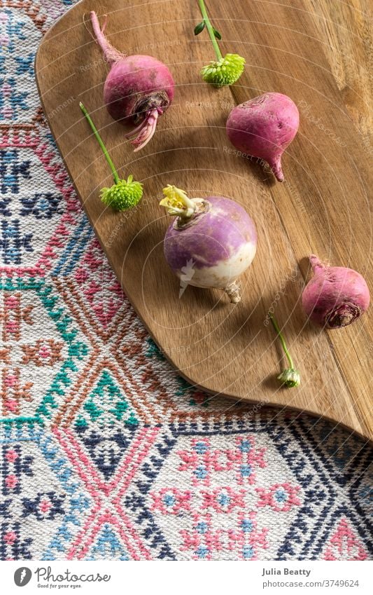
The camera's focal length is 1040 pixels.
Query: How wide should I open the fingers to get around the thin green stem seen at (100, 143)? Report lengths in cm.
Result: roughly 0.3 cm
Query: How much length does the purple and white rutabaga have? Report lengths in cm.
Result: roughly 8.5 cm
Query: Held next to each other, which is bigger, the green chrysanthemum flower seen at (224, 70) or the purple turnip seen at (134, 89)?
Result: the purple turnip
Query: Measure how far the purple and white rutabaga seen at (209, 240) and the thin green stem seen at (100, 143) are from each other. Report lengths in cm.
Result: roughly 11.2 cm
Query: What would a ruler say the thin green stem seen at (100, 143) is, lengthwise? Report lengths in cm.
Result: roughly 5.9 cm
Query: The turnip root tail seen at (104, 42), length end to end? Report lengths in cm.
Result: roughly 3.7 cm
